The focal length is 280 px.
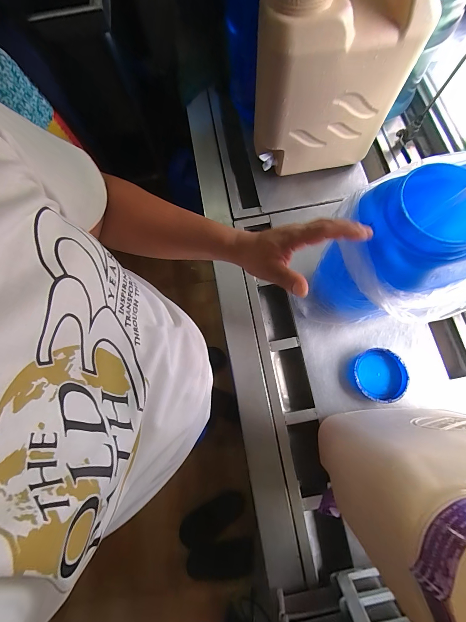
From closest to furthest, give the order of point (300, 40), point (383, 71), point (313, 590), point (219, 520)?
1. point (300, 40)
2. point (383, 71)
3. point (313, 590)
4. point (219, 520)

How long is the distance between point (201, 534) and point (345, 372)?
3.352 ft

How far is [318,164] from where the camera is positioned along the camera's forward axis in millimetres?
770

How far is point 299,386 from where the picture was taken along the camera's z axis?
752 mm

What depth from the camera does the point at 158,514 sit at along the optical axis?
50.25 inches

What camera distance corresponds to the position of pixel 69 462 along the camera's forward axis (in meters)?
0.189

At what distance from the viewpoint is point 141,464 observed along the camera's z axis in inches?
11.58

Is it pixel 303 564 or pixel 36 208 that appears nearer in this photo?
pixel 36 208

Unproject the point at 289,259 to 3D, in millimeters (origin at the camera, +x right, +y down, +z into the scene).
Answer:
(69, -66, 330)

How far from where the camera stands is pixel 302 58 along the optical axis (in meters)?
0.486

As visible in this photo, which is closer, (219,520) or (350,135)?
(350,135)

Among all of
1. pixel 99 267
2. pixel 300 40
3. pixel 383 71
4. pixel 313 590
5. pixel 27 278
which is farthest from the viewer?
pixel 313 590

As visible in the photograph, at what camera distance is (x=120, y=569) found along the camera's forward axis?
1173 mm

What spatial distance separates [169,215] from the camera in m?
0.373

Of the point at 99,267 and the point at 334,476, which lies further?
the point at 334,476

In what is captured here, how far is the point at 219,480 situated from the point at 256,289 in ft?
3.232

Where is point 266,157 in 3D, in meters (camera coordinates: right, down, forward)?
(0.097, -0.443, 0.750)

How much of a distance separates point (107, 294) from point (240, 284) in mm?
537

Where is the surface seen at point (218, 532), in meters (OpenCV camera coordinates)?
(-0.058, 0.908, 1.227)

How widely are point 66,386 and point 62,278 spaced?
8.1 centimetres

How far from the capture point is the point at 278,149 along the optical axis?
0.702m

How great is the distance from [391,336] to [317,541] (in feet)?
1.674

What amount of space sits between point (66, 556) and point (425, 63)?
122.3 centimetres
